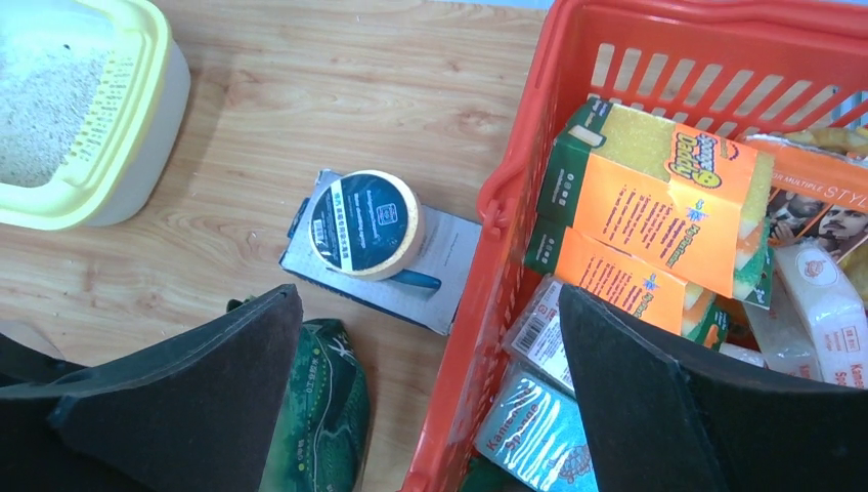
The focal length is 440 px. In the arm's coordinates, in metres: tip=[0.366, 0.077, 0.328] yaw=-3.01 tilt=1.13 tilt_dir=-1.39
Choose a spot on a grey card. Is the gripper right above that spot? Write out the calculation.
Grey card: pixel (450, 251)
Spot straight below the gripper: (462, 334)
Offset right in the picture ~ -0.008 m
Offset up in the picture ~ 0.079 m
Picture right, in the arm's axes = (cos(yaw), sin(yaw)) = (cos(-3.01), sin(-3.01)) = (-0.991, -0.131)
Picture up, in the arm's axes = (-sin(yaw), cos(yaw)) = (0.131, -0.991)
Move = offset right * picture right + offset up * picture up = -0.008 * (-0.991, -0.131) + 0.079 * (0.131, -0.991) = (0.018, -0.077) m
Goal = tip + move = (0.366, 0.077) + (0.018, -0.077) = (0.384, 0.000) m
Distance to move = sqrt(0.018**2 + (-0.077)**2) = 0.079 m
Lined up (within 0.02 m)? 0.079 >= 0.02, so no
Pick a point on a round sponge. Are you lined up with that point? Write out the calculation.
Round sponge: pixel (365, 223)
Spot straight below the gripper: (462, 334)
Offset right in the picture ~ -0.084 m
Offset up in the picture ~ 0.099 m
Picture right, in the arm's axes = (cos(yaw), sin(yaw)) = (cos(-3.01), sin(-3.01)) = (-0.991, -0.131)
Picture up, in the arm's axes = (-sin(yaw), cos(yaw)) = (0.131, -0.991)
Move = offset right * picture right + offset up * picture up = -0.084 * (-0.991, -0.131) + 0.099 * (0.131, -0.991) = (0.096, -0.087) m
Goal = tip + move = (0.366, 0.077) + (0.096, -0.087) = (0.462, -0.010) m
Distance to move = sqrt(0.096**2 + (-0.087)**2) = 0.130 m
Lined up (within 0.02 m)? 0.130 >= 0.02, so no
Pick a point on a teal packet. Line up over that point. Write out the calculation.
Teal packet: pixel (537, 431)
Spot straight below the gripper: (462, 334)
Offset right in the picture ~ 0.060 m
Offset up in the picture ~ -0.075 m
Picture right, in the arm's axes = (cos(yaw), sin(yaw)) = (cos(-3.01), sin(-3.01)) = (-0.991, -0.131)
Picture up, in the arm's axes = (-sin(yaw), cos(yaw)) = (0.131, -0.991)
Move = offset right * picture right + offset up * picture up = 0.060 * (-0.991, -0.131) + (-0.075) * (0.131, -0.991) = (-0.069, 0.066) m
Goal = tip + move = (0.366, 0.077) + (-0.069, 0.066) = (0.297, 0.143) m
Distance to move = sqrt((-0.069)**2 + 0.066**2) = 0.095 m
Lined up before the move (within 0.02 m)? 0.095 >= 0.02, so no
